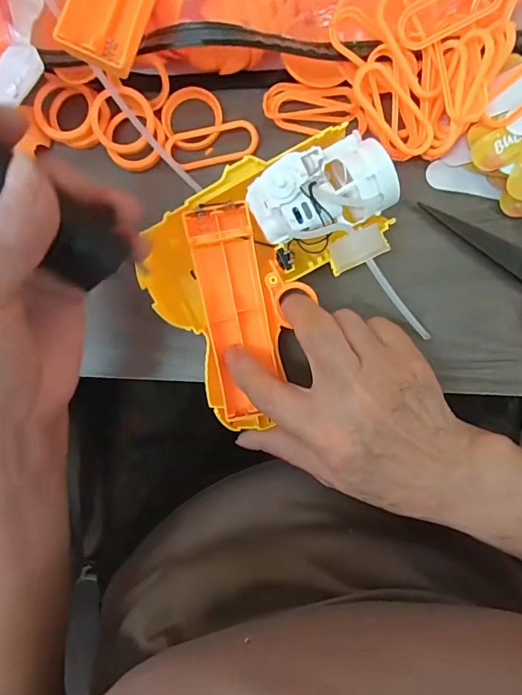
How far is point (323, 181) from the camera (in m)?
0.210
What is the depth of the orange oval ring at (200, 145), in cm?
25.6
